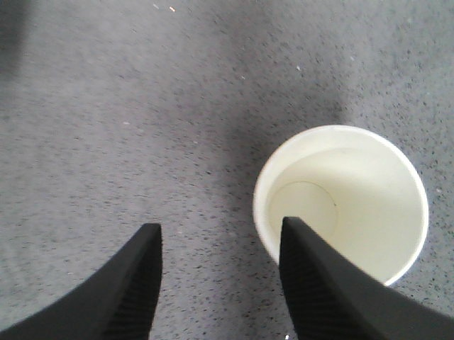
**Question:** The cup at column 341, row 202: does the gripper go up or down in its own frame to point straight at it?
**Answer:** down

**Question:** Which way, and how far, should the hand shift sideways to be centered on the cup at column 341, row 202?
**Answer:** right: 9.6 centimeters

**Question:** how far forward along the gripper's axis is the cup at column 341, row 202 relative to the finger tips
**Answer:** around 13.7 centimeters

